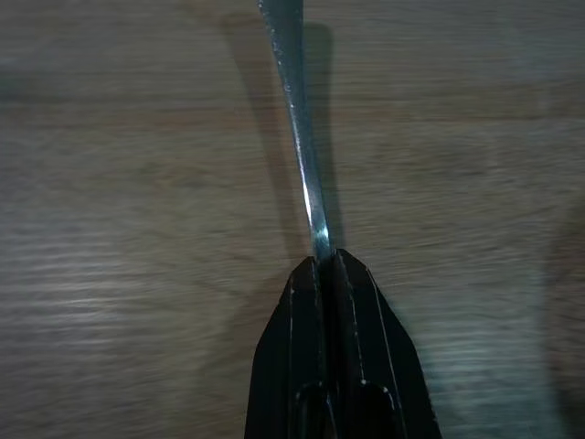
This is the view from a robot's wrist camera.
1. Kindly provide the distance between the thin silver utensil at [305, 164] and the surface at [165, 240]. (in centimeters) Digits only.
4.9
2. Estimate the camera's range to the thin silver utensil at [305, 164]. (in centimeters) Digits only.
12.1
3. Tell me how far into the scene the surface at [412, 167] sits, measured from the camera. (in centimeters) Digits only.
12.8
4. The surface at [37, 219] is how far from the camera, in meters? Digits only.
0.114
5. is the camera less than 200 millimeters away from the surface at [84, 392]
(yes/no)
Yes.
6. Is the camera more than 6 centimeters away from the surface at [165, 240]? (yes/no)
Yes.
